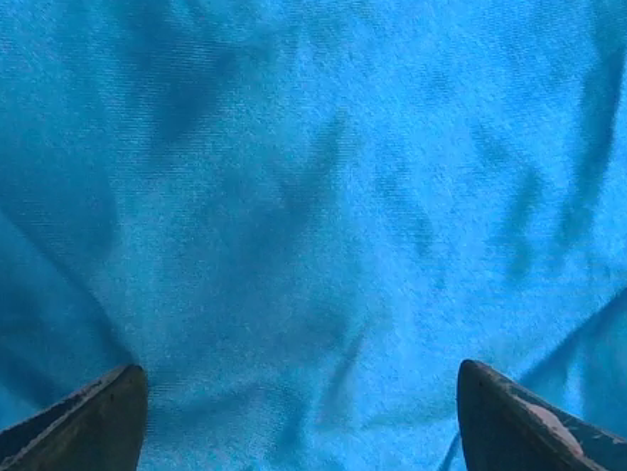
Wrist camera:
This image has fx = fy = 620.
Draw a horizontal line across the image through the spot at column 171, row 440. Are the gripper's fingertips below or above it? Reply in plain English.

The gripper's fingertips appear above the spot at column 171, row 440 in the image.

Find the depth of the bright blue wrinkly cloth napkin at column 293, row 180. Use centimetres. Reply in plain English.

15.2 cm from the camera.

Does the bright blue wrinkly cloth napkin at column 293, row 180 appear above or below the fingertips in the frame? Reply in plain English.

The bright blue wrinkly cloth napkin at column 293, row 180 appears above the fingertips in the frame.

